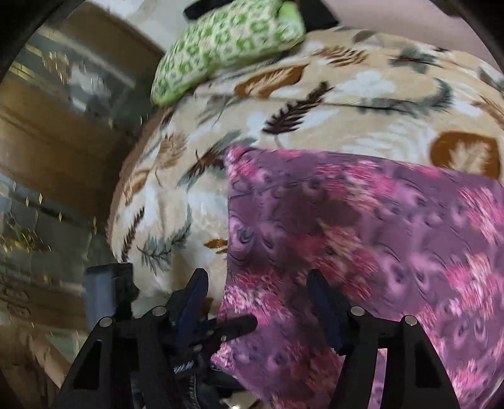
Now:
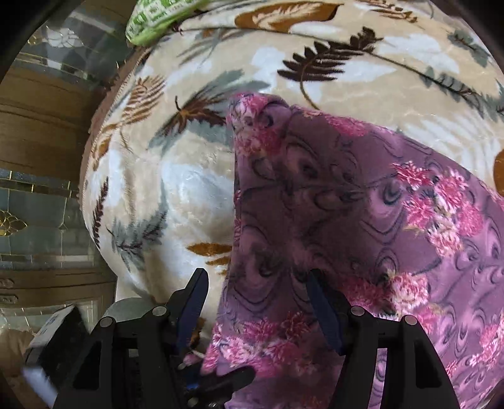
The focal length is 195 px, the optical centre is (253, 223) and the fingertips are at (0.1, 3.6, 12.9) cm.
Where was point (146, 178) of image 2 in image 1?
[175, 204]
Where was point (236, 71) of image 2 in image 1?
[236, 131]
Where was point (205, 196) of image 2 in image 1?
[217, 210]
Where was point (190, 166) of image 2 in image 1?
[208, 193]
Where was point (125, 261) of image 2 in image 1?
[153, 268]
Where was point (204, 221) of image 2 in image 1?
[216, 225]
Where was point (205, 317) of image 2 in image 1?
[213, 297]
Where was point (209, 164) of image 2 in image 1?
[219, 192]
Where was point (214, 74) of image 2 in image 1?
[222, 134]
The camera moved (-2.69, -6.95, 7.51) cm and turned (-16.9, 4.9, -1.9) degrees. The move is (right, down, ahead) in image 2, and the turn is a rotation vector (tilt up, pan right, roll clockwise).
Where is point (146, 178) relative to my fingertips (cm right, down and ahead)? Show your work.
In image 1: (175, 204)
Lens distortion: too large to triangulate
Estimated depth ~ 20.6 cm
Right of the camera ~ -12.8 cm
Down from the camera ~ -5.4 cm
From the fingertips = (right, down, depth) - fingertips = (-12.8, -5.4, 20.6) - (0.1, 3.6, 12.9) = (-12.9, -9.0, 7.7) cm
Would closing now pinch that exact spot? no
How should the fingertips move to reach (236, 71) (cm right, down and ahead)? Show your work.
In image 1: (236, 131)
Lens distortion: too large to triangulate
Estimated depth ~ 17.7 cm
Right of the camera ~ -1.9 cm
Down from the camera ~ -17.9 cm
From the fingertips = (right, down, depth) - fingertips = (-1.9, -17.9, 17.7) - (0.1, 3.6, 12.9) = (-2.0, -21.5, 4.8) cm
Would closing now pinch that exact spot? no
